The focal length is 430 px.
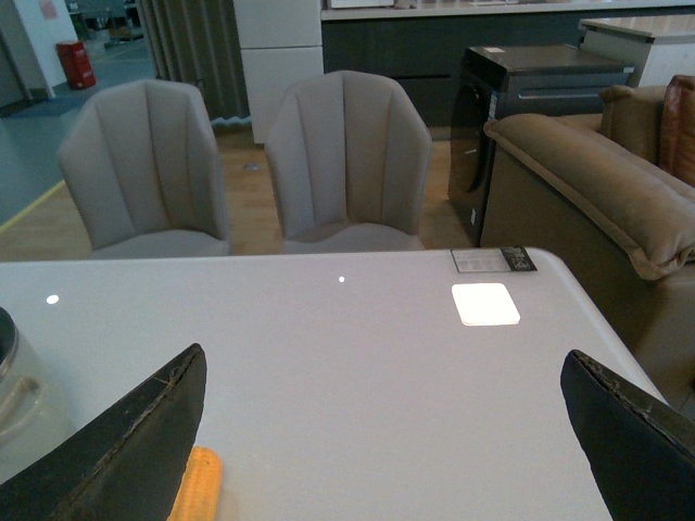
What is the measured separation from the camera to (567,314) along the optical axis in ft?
2.170

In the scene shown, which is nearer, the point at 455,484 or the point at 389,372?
the point at 455,484

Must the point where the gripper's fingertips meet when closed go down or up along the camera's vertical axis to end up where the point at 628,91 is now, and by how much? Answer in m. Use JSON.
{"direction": "up", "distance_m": 0.611}

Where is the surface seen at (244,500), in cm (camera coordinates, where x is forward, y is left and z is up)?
(40.8, 9.8, -22.4)

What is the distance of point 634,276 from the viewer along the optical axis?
40.67 inches

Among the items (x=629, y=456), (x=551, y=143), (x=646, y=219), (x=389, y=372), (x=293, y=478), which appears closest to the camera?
(x=629, y=456)

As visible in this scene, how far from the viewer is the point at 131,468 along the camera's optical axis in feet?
0.234

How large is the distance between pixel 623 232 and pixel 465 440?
80.5 cm

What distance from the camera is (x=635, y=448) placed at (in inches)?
3.05

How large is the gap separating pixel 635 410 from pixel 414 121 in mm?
1141

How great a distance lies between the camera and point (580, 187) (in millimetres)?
1179

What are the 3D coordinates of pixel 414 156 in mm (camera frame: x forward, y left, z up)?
(1162, -179, 293)

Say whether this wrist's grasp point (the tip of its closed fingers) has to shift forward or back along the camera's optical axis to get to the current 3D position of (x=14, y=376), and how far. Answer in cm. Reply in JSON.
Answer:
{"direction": "forward", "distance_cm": 27.2}

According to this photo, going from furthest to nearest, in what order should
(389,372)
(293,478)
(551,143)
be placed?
1. (551,143)
2. (389,372)
3. (293,478)

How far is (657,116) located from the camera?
1.418 metres

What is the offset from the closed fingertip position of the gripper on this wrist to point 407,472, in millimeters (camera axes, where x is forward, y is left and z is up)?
(344, -54, -192)

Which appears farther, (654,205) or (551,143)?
(551,143)

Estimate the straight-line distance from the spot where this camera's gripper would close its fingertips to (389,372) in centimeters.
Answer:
48.1

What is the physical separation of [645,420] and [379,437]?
1.432 ft

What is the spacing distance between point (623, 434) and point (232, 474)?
16.83 inches

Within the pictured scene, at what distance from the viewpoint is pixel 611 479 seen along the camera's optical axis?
83mm

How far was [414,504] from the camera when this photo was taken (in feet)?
1.369

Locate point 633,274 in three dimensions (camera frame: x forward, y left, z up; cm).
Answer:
(103.5, -69.0, -2.0)

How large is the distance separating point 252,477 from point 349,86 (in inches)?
39.83

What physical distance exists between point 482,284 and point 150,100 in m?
0.987

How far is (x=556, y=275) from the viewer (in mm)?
752
